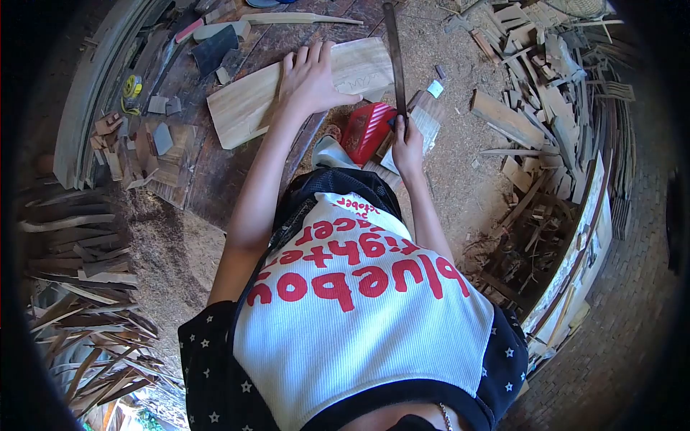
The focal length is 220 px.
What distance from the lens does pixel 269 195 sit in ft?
0.919

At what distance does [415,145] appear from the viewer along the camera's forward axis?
0.354 m

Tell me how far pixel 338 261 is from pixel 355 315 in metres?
0.054

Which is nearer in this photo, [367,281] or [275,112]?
[367,281]

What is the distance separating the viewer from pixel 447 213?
54.67 inches

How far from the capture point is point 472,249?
1.498 m

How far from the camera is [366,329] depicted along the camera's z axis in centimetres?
15.9

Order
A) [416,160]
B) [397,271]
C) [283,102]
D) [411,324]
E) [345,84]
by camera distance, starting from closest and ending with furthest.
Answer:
[411,324] → [397,271] → [283,102] → [345,84] → [416,160]

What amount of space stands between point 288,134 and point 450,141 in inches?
51.81

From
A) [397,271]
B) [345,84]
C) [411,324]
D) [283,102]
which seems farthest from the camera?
[345,84]

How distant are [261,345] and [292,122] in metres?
0.259

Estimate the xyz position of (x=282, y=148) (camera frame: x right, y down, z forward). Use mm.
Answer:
(-87, -93, 269)

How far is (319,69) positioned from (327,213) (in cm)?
20.7

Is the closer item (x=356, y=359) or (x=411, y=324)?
(x=356, y=359)

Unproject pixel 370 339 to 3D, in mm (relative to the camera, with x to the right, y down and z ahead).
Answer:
(17, 95, 154)

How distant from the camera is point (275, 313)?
0.156 m

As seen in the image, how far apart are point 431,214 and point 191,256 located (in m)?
1.506

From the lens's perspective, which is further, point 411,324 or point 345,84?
point 345,84

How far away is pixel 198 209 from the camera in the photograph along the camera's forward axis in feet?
1.139

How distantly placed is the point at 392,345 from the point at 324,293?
0.071 m

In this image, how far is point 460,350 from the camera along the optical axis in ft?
0.487

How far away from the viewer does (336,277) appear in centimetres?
18.4

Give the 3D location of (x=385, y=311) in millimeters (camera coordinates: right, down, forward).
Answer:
(31, 76, 168)
